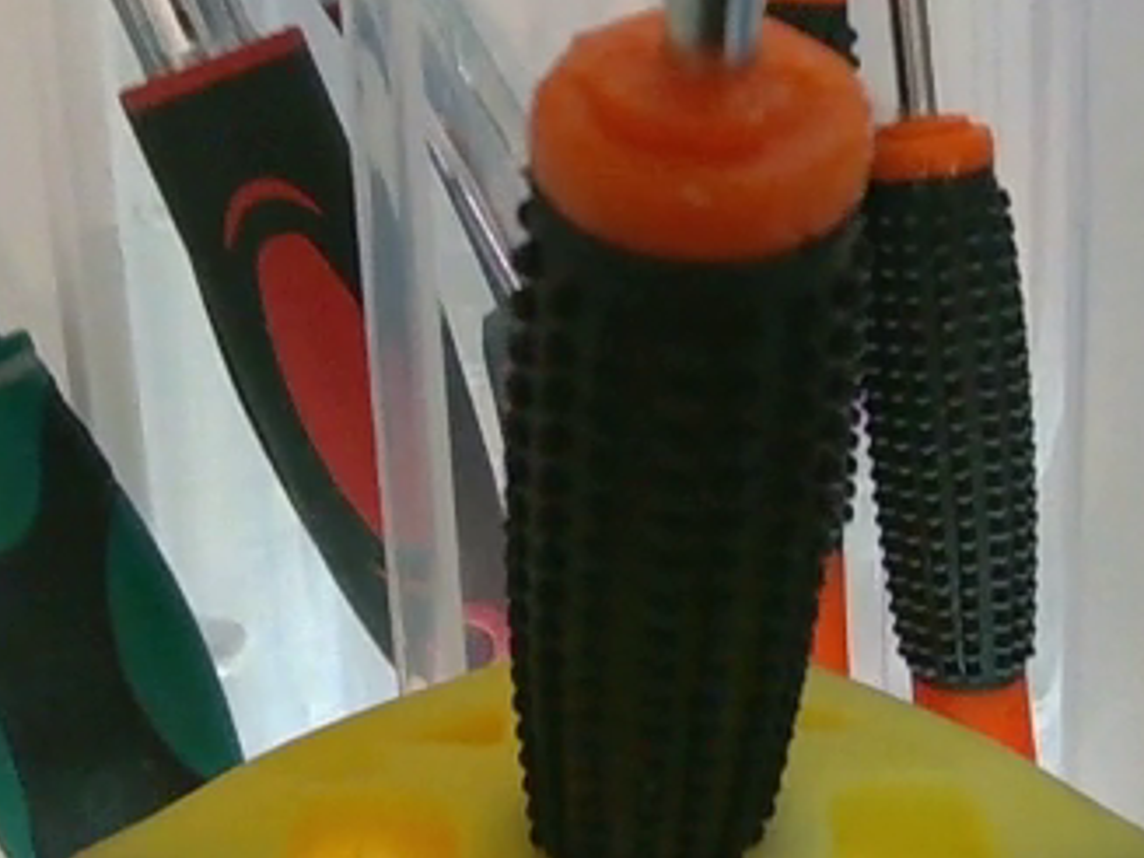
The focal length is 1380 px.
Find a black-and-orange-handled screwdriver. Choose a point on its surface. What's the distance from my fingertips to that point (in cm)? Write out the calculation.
Where the fingertips would meet: pixel (635, 726), depth ≈ 9.4 cm
Black-and-orange-handled screwdriver: pixel (680, 372), depth ≈ 5.5 cm
Forward = object depth − fingertip depth = 5.5 − 9.4 = -3.9 cm
Right of the fingertips ≈ 0.1 cm
Down from the fingertips ≈ -2.8 cm
Straight-line distance = √(forward² + right² + down²) = √((-3.9)² + 0.1² + (-2.8)²) = 4.8 cm
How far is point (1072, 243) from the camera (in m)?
0.24
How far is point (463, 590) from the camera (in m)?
0.13
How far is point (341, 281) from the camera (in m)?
0.12
